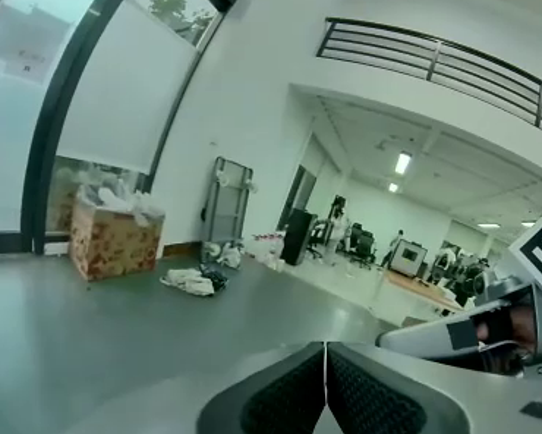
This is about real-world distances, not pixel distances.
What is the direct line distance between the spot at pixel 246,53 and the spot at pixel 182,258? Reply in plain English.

Approximately 2.26 meters.

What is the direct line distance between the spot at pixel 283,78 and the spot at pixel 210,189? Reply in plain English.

Approximately 1.78 meters.

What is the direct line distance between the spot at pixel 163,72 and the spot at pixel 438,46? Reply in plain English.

Approximately 3.44 meters.

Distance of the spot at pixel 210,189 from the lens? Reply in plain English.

It's roughly 2.44 meters from the lens.

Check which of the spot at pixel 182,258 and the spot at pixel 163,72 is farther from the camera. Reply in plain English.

The spot at pixel 182,258.

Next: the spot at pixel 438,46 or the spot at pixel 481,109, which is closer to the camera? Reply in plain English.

The spot at pixel 481,109 is nearer the lens.

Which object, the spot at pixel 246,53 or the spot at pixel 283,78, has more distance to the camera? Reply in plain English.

The spot at pixel 283,78 is the more distant one.

